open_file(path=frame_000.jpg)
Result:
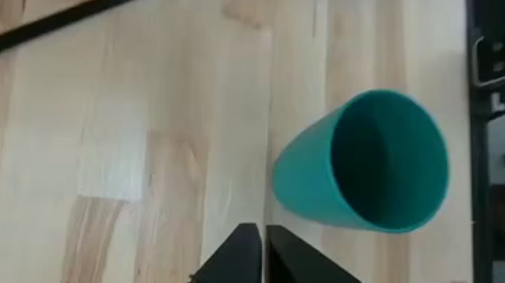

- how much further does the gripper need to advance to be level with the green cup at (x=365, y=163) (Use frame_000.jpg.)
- The along-axis distance from the fingertips to the green cup at (x=365, y=163) works out to 20.8cm.
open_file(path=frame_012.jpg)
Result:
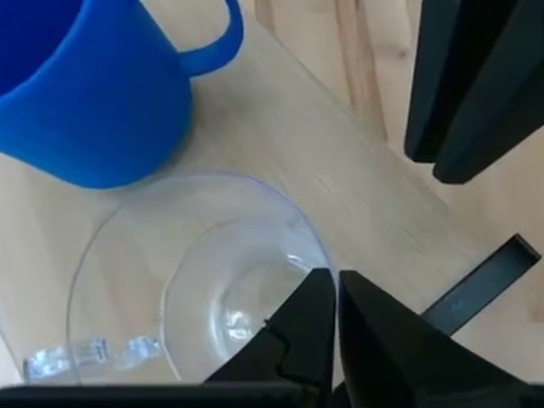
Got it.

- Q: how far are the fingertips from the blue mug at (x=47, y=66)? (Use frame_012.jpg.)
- Distance from the claw tips to the blue mug at (x=47, y=66) is estimated at 12.6cm.
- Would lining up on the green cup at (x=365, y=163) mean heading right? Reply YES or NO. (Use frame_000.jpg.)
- YES
